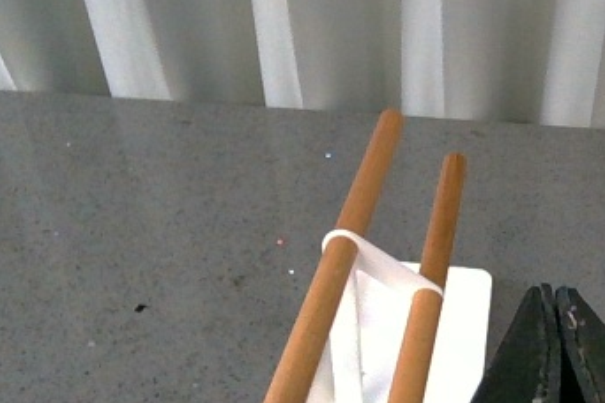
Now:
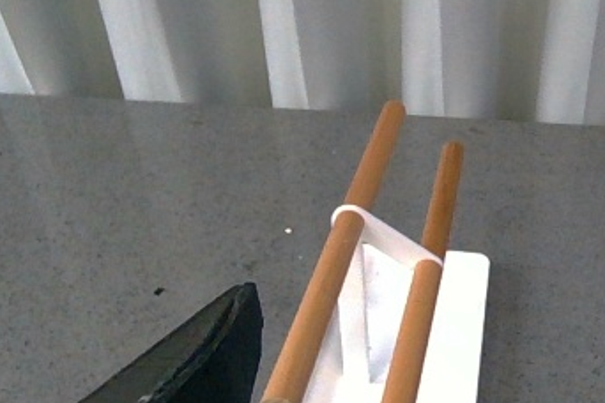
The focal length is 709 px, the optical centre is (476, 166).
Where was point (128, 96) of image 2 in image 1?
[114, 93]
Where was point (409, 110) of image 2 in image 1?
[408, 112]
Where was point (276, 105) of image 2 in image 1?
[269, 104]
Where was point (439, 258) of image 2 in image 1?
[439, 287]
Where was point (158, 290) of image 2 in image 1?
[139, 307]
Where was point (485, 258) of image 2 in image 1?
[487, 275]
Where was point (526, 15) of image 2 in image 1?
[532, 13]
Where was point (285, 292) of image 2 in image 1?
[275, 310]
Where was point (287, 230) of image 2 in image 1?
[278, 241]
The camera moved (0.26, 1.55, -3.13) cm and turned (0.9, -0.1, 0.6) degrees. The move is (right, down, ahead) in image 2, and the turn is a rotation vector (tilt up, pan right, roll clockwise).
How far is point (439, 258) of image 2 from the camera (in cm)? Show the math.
In image 1: (439, 287)
Lens distortion: small
With the camera's turn undone = (439, 287) rotated by (-0.9, 0.1, -0.6) degrees = (441, 299)
Shift in y = 299 - 258 = 41 px
Pixels from centre = 299 - 166 = 133 px
Depth = (focal length * move down - pixels from centre * move ahead) / shift = (709 * 1.55 - 133 * (-3.13)) / 41 = (1098.95 - (-416.29)) / 41 = 1515.24 / 41 = 37.0 cm
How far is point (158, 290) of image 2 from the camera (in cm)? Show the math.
In image 1: (139, 307)
Lens distortion: small
With the camera's turn undone = (139, 307) rotated by (-0.9, 0.1, -0.6) degrees = (141, 322)
Shift in y = 322 - 290 = 32 px
Pixels from centre = 322 - 166 = 156 px
Depth = (focal length * move down - pixels from centre * move ahead) / shift = (709 * 1.55 - 156 * (-3.13)) / 32 = (1098.95 - (-488.28)) / 32 = 1587.23 / 32 = 49.6 cm
